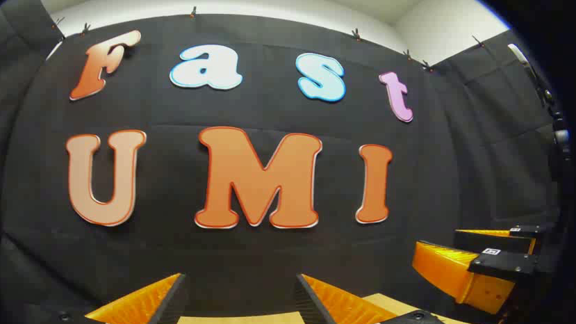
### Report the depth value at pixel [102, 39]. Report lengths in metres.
I'd estimate 0.549 m.

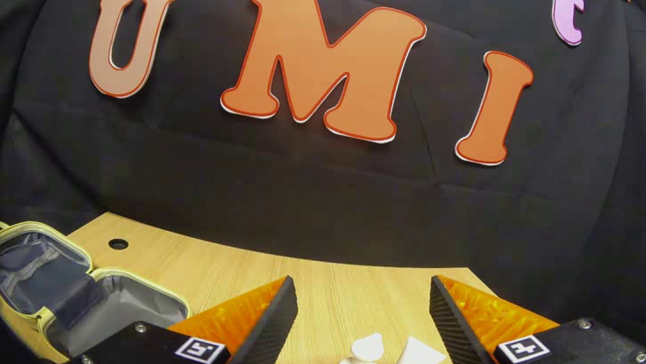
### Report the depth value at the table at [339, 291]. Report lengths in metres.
I'd estimate 0.619 m.

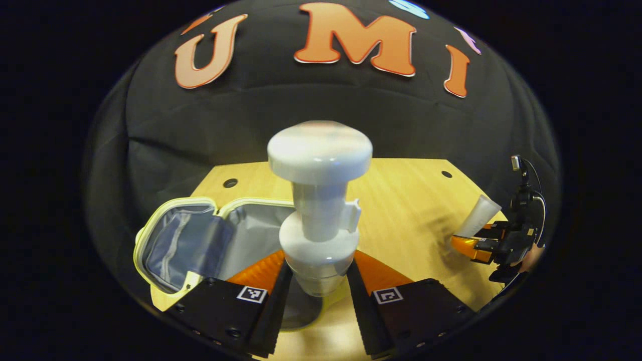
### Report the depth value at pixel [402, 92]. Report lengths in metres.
I'd estimate 0.412 m.

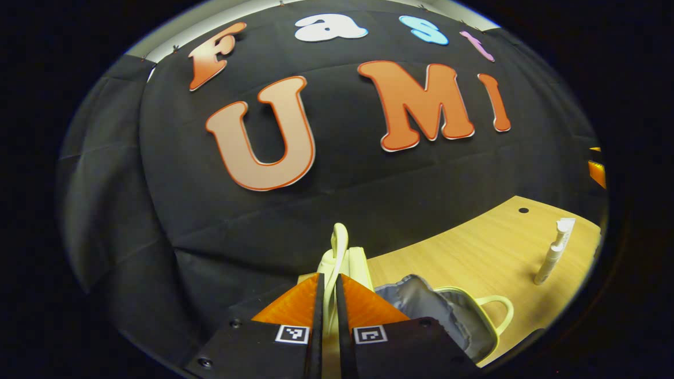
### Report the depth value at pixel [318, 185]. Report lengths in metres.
I'd estimate 0.524 m.

